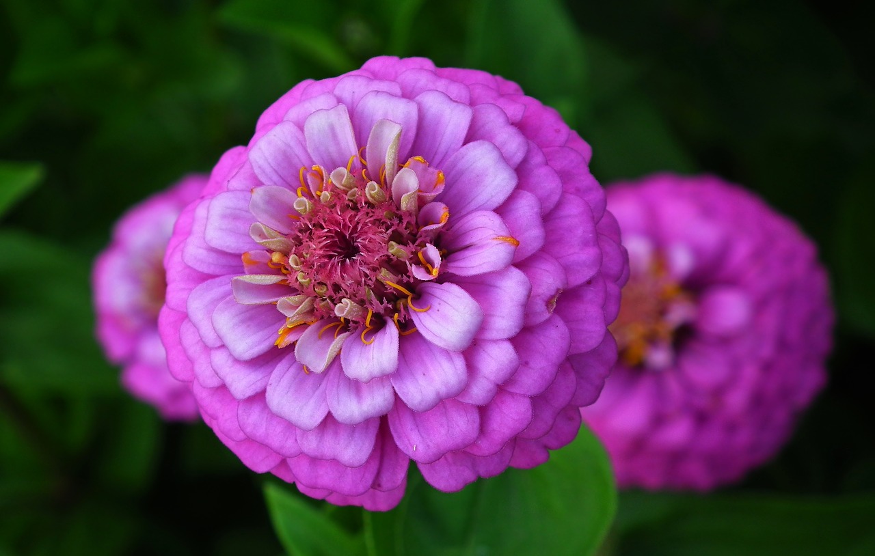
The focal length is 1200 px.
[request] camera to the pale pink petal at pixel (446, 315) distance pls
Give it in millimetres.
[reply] 180 millimetres
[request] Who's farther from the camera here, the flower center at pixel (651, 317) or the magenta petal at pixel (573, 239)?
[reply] The flower center
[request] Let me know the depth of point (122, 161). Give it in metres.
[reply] 0.362 metres
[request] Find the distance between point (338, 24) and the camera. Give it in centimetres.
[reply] 28.5 centimetres
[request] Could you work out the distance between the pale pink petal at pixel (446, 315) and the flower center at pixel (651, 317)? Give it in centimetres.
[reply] 10.1 centimetres
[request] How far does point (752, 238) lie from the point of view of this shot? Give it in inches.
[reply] 10.2 inches
